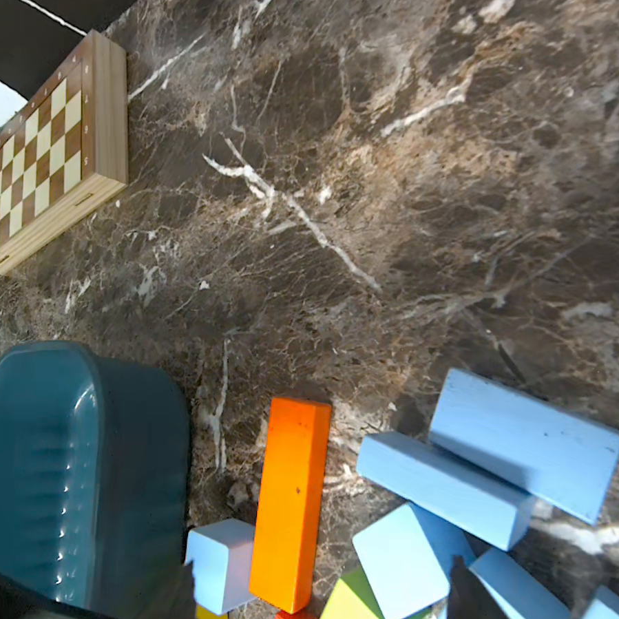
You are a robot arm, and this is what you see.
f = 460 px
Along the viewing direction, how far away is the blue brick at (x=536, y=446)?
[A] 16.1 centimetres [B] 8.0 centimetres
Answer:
A
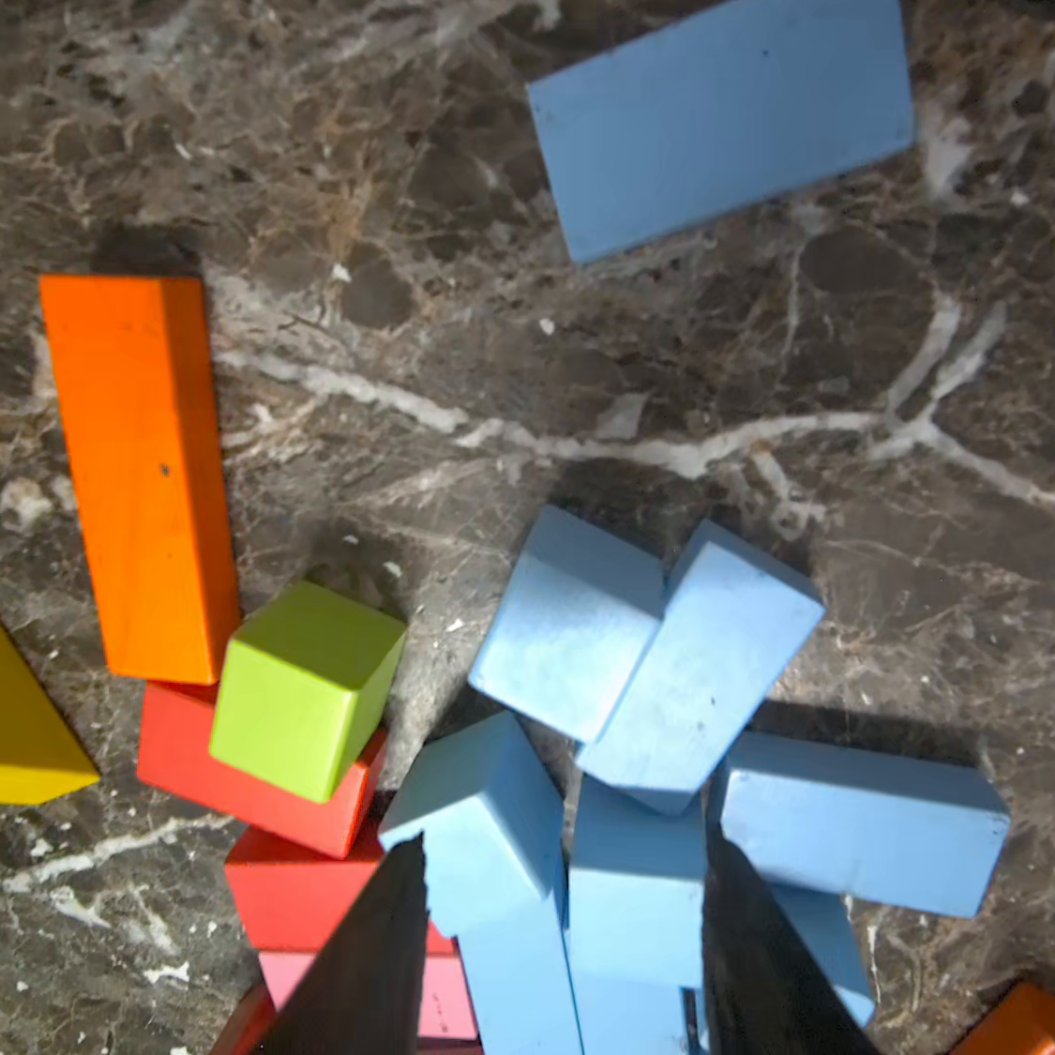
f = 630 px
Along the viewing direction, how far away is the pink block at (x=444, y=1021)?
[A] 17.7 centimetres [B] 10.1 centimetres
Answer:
A
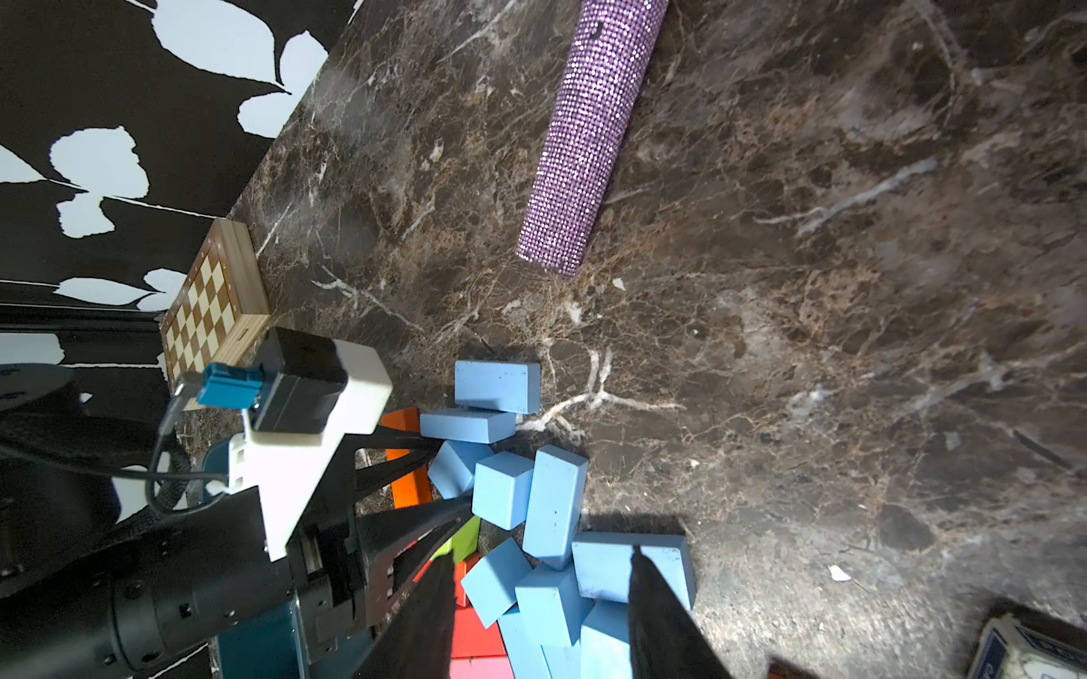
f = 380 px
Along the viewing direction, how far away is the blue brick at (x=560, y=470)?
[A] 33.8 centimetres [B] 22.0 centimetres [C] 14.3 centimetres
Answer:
B
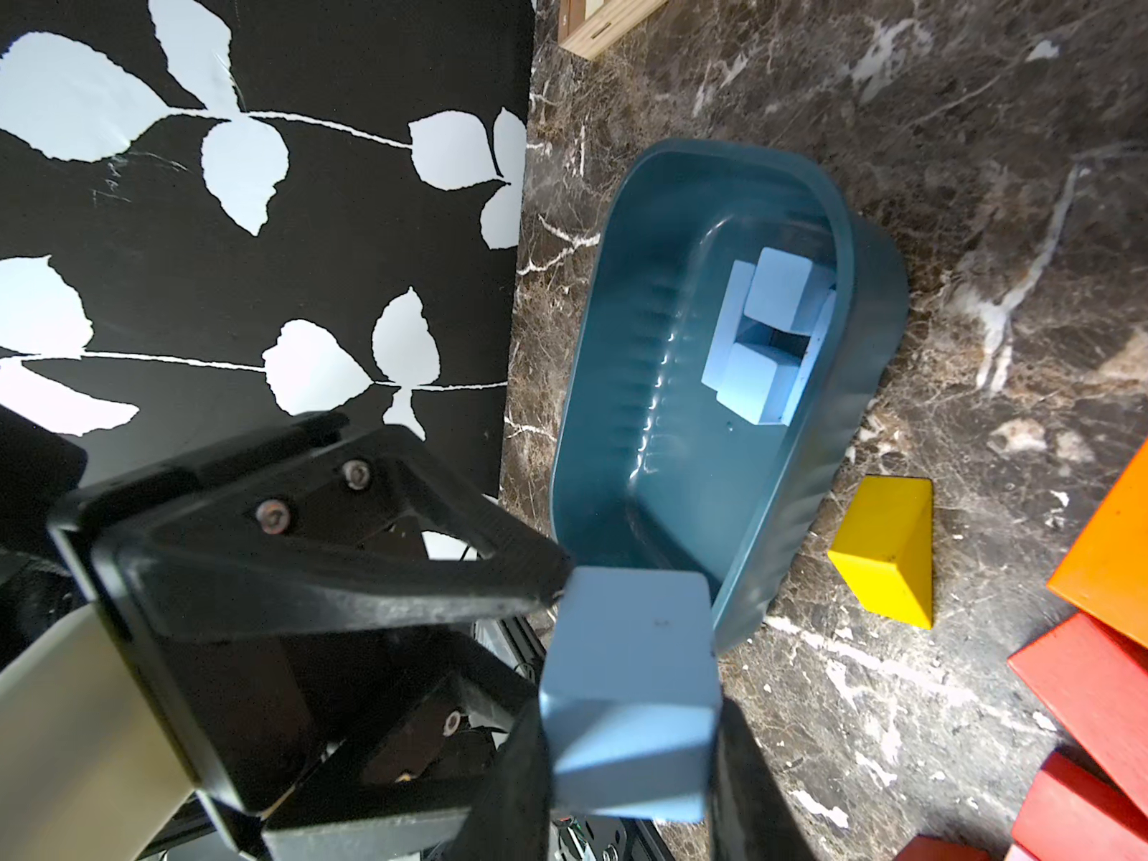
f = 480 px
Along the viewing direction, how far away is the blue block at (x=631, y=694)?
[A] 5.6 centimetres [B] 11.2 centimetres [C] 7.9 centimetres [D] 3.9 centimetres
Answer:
C
